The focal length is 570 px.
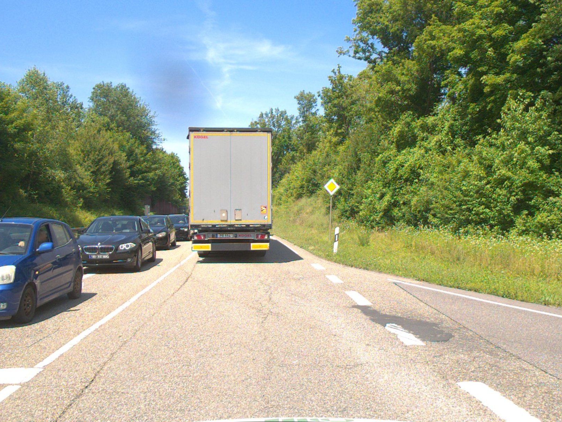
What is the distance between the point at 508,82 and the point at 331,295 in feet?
55.4

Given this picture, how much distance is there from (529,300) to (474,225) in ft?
38.4

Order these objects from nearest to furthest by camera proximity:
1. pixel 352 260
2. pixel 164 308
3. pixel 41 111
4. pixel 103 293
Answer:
1. pixel 164 308
2. pixel 103 293
3. pixel 352 260
4. pixel 41 111

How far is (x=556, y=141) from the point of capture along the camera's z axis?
20.6 m

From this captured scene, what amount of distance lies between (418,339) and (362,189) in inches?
1014

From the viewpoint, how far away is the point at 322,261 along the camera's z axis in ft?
61.2

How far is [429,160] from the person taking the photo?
27.5 metres

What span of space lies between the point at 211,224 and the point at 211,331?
375 inches

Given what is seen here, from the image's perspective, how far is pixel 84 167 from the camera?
52395 millimetres

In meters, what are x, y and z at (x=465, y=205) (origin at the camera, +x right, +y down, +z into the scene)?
(7.37, -0.22, 22.63)

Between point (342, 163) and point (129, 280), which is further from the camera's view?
point (342, 163)

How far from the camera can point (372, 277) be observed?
1403 centimetres

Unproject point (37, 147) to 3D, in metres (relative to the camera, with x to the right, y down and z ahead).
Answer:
(-16.73, -4.15, 38.88)

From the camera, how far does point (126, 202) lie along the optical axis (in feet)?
242

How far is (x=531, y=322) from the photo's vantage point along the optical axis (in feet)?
28.0

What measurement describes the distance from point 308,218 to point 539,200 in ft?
84.1

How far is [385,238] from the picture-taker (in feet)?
83.6

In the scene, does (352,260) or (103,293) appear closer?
(103,293)

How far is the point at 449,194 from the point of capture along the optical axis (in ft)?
76.0

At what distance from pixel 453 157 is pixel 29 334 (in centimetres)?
2165

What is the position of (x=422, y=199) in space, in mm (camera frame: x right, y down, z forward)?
(6381, -485, 25696)

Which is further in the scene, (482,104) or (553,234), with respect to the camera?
(482,104)

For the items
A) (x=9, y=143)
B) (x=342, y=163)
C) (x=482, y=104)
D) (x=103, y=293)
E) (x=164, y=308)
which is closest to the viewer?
(x=164, y=308)
